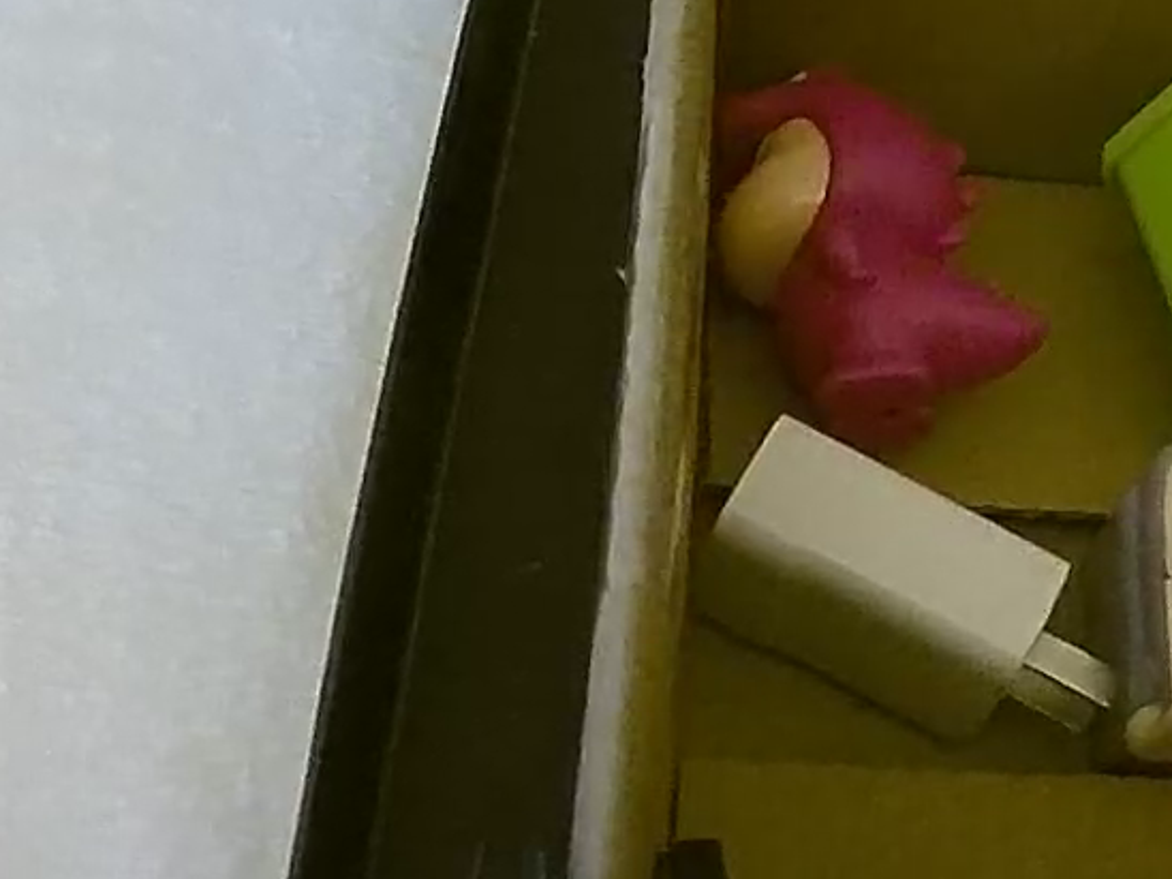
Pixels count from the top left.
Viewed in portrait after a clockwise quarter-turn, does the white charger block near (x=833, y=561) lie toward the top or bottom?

Bottom.

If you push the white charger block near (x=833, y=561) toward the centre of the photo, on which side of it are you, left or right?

Right.

